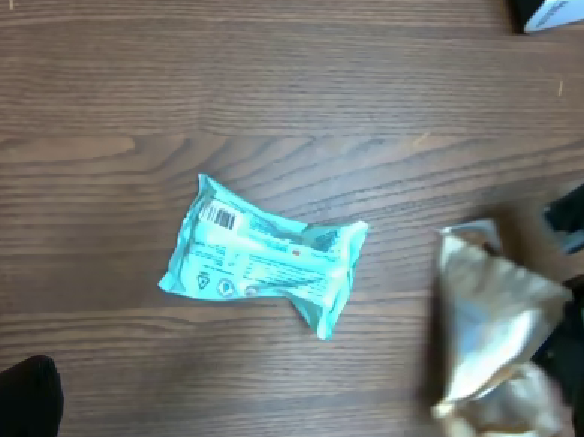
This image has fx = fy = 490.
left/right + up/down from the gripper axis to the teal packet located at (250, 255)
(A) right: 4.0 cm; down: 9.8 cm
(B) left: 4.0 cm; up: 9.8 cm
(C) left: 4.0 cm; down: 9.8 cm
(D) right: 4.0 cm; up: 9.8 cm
(C) left: 4.0 cm; down: 9.8 cm
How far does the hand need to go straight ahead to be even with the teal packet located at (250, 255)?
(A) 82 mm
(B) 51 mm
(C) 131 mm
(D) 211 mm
(D) 211 mm
